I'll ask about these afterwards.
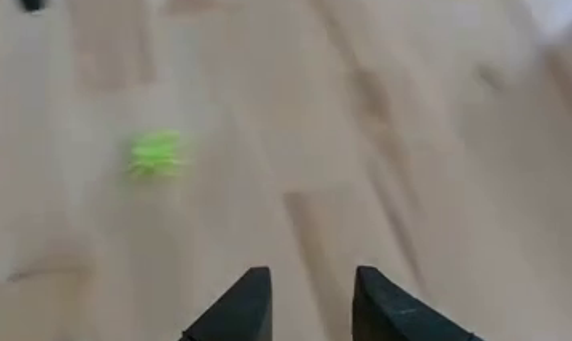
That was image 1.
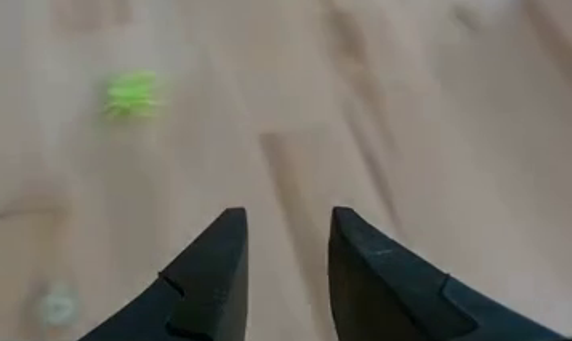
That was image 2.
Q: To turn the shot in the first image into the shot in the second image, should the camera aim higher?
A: no
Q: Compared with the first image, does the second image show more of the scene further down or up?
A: down
